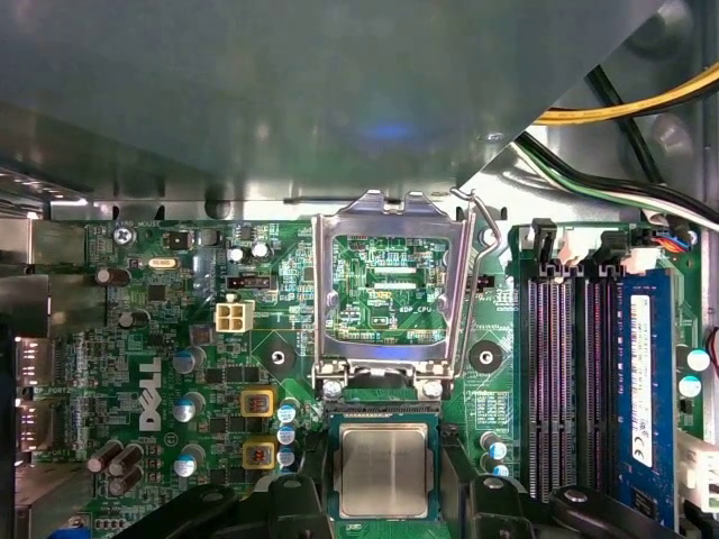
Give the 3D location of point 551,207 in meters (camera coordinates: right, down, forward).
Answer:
(0.073, -0.026, 0.169)

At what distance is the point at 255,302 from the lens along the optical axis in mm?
161

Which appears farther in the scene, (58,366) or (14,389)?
(58,366)

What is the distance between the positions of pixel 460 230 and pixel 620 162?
0.09 m

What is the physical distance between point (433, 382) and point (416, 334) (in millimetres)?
18

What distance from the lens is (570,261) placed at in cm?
14.8

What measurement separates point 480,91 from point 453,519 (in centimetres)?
10.7

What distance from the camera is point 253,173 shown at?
0.417 ft

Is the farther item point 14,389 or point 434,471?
point 434,471

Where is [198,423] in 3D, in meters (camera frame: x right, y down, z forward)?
(-0.058, 0.054, 0.159)

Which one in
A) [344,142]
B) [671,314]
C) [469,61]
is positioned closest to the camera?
[469,61]

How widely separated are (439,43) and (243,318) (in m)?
0.11

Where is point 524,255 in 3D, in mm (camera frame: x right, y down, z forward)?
(60, -7, 161)

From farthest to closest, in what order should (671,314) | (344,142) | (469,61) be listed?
(671,314) > (344,142) > (469,61)

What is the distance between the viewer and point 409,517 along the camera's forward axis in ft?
0.49

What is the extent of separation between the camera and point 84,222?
160 millimetres

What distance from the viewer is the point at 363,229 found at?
5.41 inches

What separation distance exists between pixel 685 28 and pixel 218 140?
190 millimetres

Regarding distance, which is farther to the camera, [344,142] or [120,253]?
[120,253]

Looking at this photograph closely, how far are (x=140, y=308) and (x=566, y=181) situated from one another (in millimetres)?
159

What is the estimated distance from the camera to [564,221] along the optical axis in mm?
168

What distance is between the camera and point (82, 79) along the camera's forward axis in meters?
0.07

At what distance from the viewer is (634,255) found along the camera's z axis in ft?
0.47
